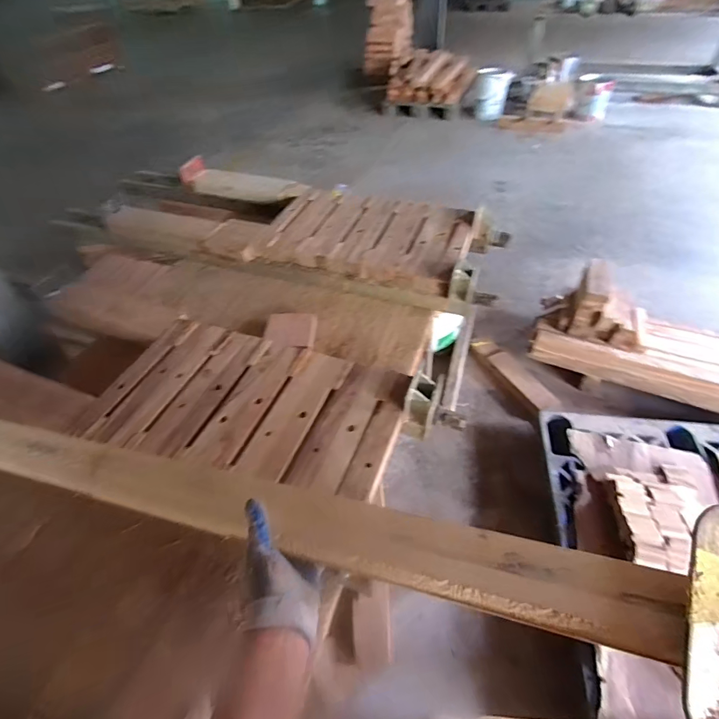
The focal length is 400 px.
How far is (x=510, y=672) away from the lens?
1.139 meters

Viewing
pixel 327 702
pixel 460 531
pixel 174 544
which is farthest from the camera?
pixel 327 702

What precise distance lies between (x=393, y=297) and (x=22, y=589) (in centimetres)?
97.9

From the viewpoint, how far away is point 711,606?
374mm

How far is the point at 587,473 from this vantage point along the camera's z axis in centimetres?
138.7

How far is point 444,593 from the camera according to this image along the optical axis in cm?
44.9

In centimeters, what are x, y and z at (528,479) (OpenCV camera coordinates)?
(60.9, 43.4, 146.0)

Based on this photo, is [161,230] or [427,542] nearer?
[427,542]

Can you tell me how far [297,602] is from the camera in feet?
1.405

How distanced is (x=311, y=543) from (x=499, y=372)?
156.7 centimetres

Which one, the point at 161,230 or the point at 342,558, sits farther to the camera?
the point at 161,230

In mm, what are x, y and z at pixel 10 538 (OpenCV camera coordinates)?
(-640, 329, 741)

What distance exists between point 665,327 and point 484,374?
2.647 feet

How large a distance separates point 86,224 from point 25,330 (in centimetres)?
46.6

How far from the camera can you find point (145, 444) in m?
0.755

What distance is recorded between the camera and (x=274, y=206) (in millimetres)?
1336

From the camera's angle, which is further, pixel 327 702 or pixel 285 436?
pixel 327 702

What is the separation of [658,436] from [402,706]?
4.081 ft

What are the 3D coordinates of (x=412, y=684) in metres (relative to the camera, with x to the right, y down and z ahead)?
(0.156, 0.953, 1.187)

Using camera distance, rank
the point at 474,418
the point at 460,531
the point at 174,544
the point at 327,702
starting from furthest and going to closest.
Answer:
the point at 474,418 > the point at 327,702 > the point at 174,544 > the point at 460,531

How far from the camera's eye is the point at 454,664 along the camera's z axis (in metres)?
1.192

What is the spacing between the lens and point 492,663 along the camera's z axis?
115.8 centimetres

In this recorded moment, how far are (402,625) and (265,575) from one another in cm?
101.8
